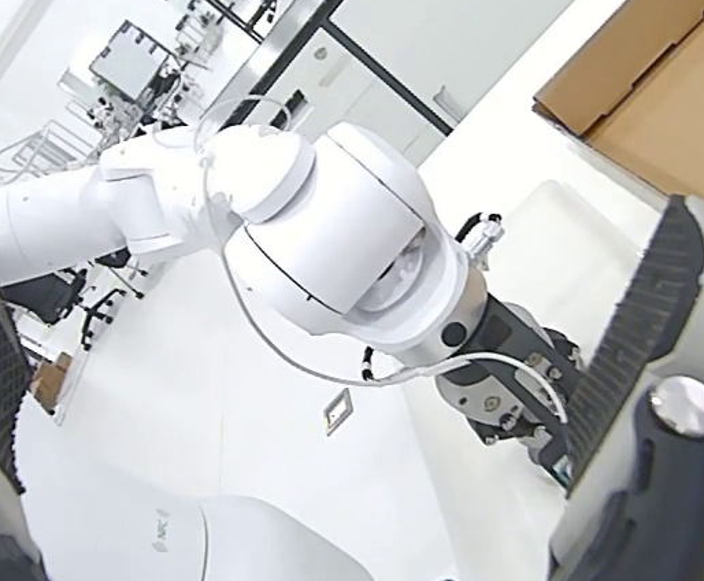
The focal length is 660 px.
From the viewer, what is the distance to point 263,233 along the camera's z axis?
33.5 centimetres

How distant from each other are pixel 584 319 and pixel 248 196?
0.33 meters

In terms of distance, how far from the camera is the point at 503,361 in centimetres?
37.3

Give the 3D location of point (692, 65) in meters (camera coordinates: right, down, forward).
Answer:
(0.318, -0.210, 0.600)

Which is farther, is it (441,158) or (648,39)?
(441,158)

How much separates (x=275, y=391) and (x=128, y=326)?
7.737 feet

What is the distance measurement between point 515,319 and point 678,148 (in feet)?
0.96

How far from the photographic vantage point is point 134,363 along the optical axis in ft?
13.08

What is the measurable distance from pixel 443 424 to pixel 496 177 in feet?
1.05

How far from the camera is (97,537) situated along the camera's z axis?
45.2 cm

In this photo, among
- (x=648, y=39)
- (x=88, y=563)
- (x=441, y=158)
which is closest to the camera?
(x=88, y=563)

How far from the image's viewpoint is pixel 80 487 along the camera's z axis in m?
0.47

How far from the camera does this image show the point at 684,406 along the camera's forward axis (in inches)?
3.12

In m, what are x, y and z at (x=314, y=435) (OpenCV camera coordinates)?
(-0.140, 0.459, 2.131)

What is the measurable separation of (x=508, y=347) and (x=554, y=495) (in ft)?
0.54

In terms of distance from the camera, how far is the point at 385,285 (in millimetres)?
368

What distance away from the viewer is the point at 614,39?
63.5 cm

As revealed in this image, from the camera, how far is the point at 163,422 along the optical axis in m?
3.22

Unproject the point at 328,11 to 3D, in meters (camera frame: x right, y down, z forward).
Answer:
(-0.050, -0.450, 1.032)

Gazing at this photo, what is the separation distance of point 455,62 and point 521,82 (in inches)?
11.96

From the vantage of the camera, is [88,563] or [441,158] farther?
[441,158]

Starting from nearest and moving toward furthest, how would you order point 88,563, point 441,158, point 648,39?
point 88,563
point 648,39
point 441,158
